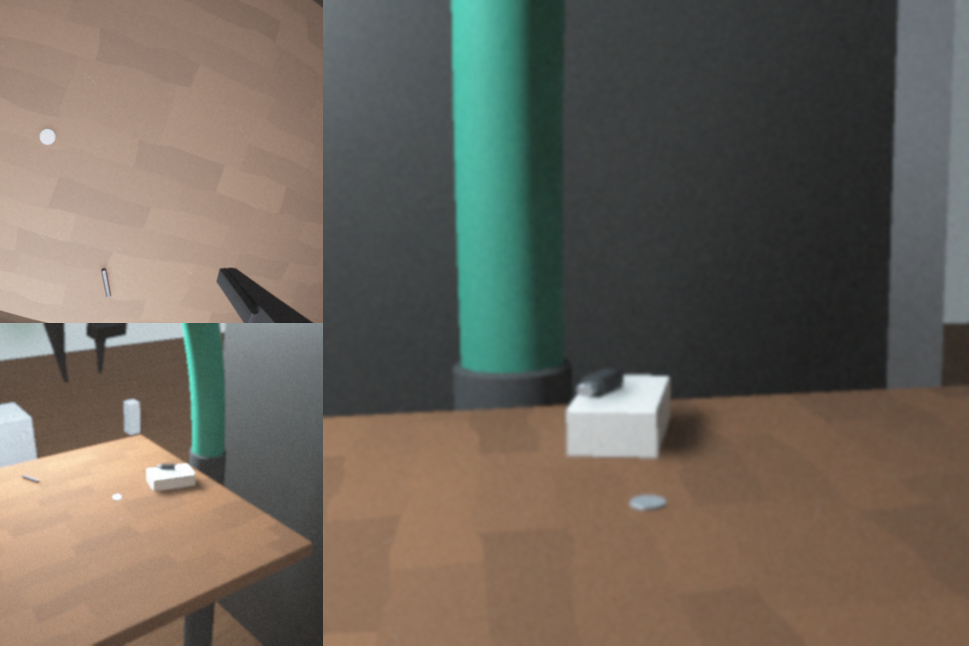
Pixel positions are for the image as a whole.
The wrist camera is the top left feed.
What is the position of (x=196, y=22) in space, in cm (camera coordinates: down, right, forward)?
(-17.4, 5.3, 33.8)

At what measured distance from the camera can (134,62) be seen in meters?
0.327

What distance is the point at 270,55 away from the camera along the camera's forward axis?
37.5 cm

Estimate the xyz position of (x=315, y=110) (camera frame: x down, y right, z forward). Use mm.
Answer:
(-79, 250, 415)

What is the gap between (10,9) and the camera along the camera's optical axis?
0.894ft

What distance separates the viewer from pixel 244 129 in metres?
0.383

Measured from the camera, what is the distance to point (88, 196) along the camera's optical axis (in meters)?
0.341

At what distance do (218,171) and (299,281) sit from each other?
0.303 m

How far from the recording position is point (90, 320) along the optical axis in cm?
37.9

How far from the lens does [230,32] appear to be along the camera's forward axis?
35.3 centimetres

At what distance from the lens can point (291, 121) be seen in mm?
404
